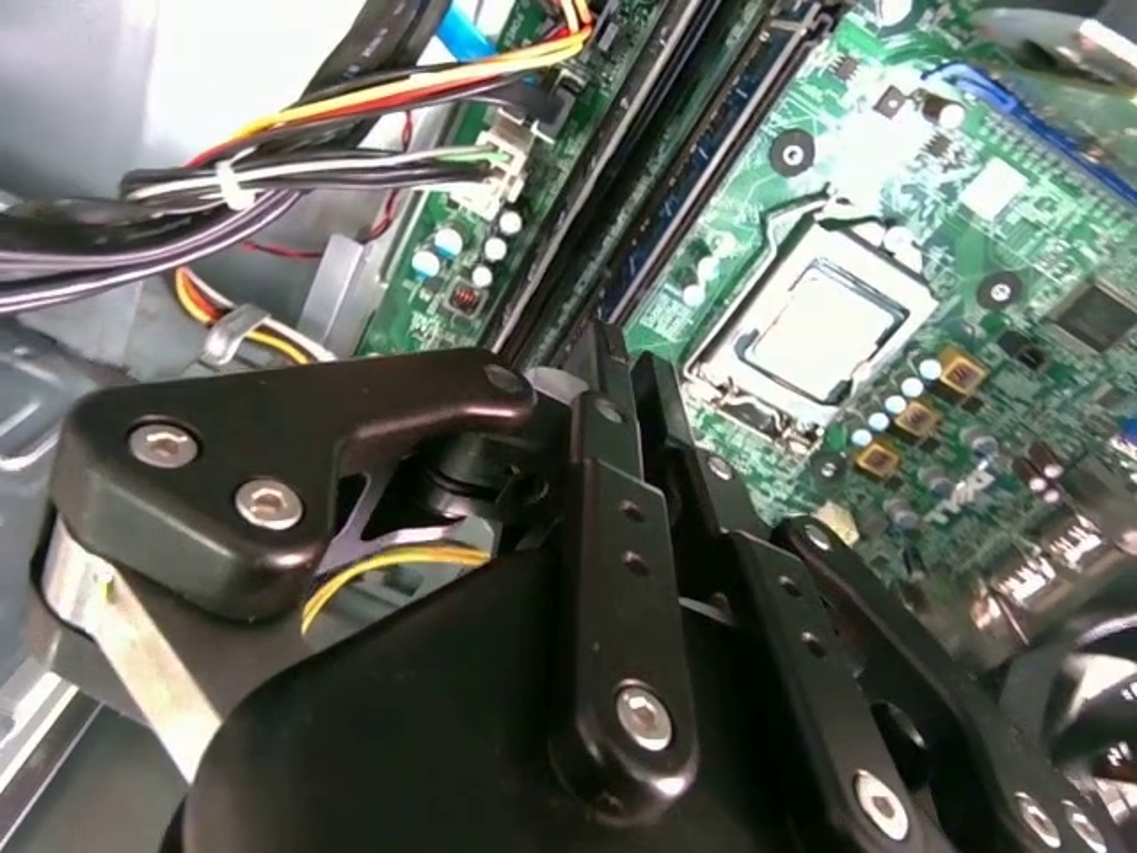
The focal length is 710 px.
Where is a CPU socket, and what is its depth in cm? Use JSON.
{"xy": [826, 311], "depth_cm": 20.3}
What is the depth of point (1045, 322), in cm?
20.5
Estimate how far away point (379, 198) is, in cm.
21.0
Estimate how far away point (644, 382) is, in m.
0.156
